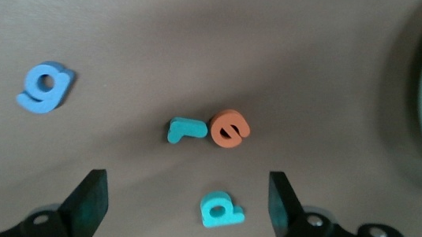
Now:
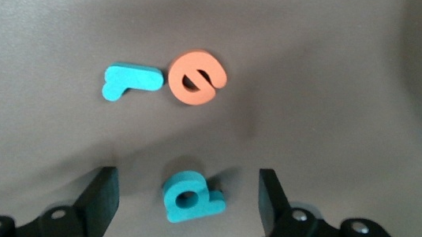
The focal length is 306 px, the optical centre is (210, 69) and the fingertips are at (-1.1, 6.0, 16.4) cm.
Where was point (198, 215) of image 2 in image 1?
[224, 222]
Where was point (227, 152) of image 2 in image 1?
[248, 179]
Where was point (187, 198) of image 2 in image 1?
[218, 210]
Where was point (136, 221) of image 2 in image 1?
[181, 225]
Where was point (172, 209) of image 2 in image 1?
[206, 218]
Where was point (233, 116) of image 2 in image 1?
[254, 155]
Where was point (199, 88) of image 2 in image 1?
[231, 137]
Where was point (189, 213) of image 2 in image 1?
[218, 221]
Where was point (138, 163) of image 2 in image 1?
[186, 185]
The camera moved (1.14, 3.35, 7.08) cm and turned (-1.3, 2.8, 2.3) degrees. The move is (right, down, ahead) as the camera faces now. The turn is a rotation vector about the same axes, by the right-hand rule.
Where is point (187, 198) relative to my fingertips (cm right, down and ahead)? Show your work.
In image 1: (218, 210)
Lens distortion: small
Without the rotation = (218, 210) rotated by (1.3, -2.8, -2.3) degrees = (208, 201)
Disparity in x = 208 − 187 = 21 px
Pixels from centre = 208 − 210 = -2 px
Depth = (focal length × move right − pixels from centre × move ahead) / disparity = (306 × 1.14 − (-2) × 7.08) / 21 = (348.84 − (-14.16)) / 21 = 363 / 21 = 17.3 cm
Right of the camera = (x − centre x) × depth / focal length = (187 − 210) × 17.3 / 306 = -1.3 cm
Down from the camera = (y − centre y) × depth / focal length = (198 − 69) × 17.3 / 306 = 7.3 cm
From the fingertips = (right, down, depth) − fingertips = (-1.3, 7.3, 17.3) − (-1.1, 6.0, 16.4) = (-0.2, 1.3, 0.9) cm
Between the fingers? maybe
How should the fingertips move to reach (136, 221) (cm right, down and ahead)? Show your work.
In image 1: (181, 225)
Lens distortion: small
Without the rotation = (181, 225) rotated by (1.3, -2.8, -2.3) degrees = (172, 218)
Disparity in x = 172 − 136 = 36 px
Pixels from centre = 172 − 210 = -38 px
Depth = (focal length × move right − pixels from centre × move ahead) / disparity = (306 × 1.14 − (-38) × 7.08) / 36 = (348.84 − (-269.04)) / 36 = 617.88 / 36 = 17.2 cm
Right of the camera = (x − centre x) × depth / focal length = (136 − 210) × 17.2 / 306 = -4.2 cm
Down from the camera = (y − centre y) × depth / focal length = (221 − 69) × 17.2 / 306 = 8.5 cm
From the fingertips = (right, down, depth) − fingertips = (-4.2, 8.5, 17.2) − (-1.1, 6.0, 16.4) = (-3.1, 2.5, 0.8) cm
Between the fingers? no
